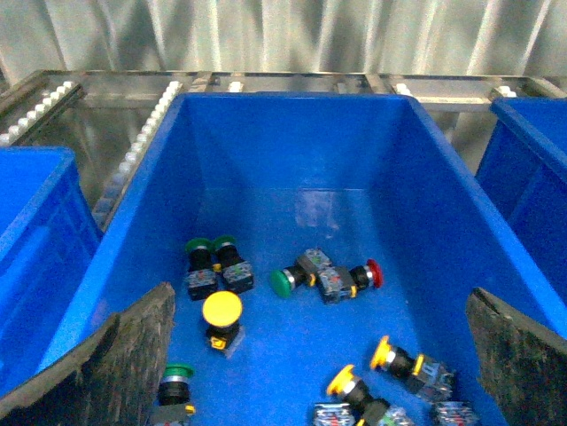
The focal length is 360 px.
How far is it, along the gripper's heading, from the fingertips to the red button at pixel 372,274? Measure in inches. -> About 11.0 inches, forward only.
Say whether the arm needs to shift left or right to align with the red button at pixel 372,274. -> The answer is right.
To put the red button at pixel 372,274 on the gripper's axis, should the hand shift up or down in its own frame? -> Go down.
